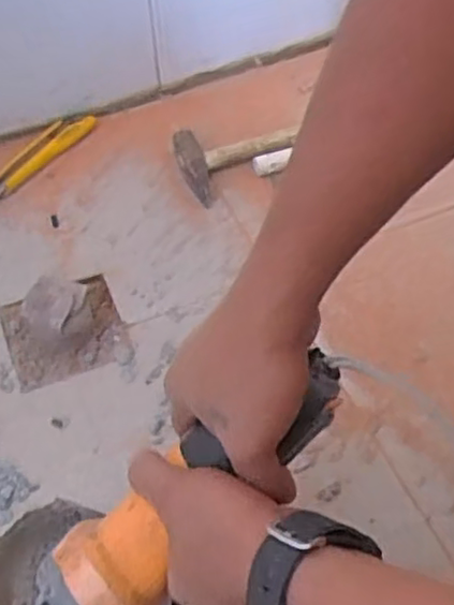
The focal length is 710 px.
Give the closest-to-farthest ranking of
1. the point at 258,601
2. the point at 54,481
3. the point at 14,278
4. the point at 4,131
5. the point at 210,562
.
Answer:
the point at 258,601, the point at 210,562, the point at 54,481, the point at 14,278, the point at 4,131

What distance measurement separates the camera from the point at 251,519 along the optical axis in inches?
13.98

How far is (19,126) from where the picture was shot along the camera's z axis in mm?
829

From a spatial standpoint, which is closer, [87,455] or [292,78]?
[87,455]

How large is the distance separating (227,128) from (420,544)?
513 mm

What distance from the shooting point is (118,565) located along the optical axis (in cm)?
41.8

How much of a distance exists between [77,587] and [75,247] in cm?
38.7

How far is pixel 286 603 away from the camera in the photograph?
1.050 feet

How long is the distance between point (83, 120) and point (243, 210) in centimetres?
23.8

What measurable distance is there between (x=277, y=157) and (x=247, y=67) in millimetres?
197

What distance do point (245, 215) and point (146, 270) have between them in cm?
12.5

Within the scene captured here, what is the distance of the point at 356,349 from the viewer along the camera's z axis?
24.08 inches

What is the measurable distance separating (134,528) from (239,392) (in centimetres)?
12.2

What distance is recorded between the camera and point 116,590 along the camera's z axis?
0.42m

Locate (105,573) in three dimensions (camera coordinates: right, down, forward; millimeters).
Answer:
(-71, 159, 418)

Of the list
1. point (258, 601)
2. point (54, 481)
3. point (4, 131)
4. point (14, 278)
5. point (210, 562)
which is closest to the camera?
point (258, 601)

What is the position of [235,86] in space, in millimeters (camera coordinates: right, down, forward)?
(10, -269, 876)

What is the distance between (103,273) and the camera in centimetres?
69.9

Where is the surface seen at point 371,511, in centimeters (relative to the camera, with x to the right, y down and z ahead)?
(10.5, 15.2, 53.5)

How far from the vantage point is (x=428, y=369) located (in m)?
0.60

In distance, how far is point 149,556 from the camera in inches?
16.39

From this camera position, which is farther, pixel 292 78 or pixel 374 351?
pixel 292 78

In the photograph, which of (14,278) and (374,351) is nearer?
(374,351)
